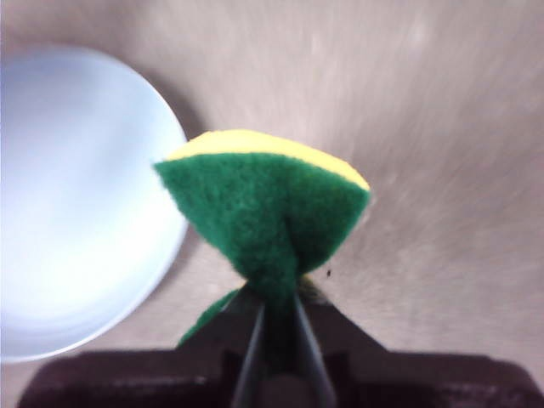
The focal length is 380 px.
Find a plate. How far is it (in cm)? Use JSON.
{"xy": [76, 205], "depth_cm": 26.3}
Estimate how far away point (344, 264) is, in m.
0.252
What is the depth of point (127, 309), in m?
0.231
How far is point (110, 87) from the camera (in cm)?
27.1
